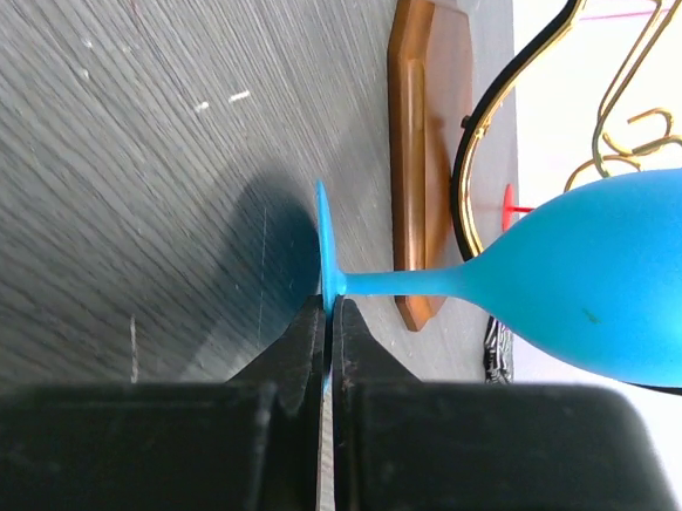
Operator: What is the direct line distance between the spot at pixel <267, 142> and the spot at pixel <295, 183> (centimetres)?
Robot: They're about 2.3cm apart.
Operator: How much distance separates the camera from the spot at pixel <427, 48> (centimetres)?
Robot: 24.9cm or so.
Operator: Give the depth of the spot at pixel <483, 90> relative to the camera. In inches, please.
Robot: Roughly 18.6in.
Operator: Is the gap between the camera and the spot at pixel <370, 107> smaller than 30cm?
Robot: Yes.
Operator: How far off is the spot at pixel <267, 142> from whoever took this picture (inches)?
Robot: 6.3in.
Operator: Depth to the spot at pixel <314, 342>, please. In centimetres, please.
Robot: About 10.3cm.
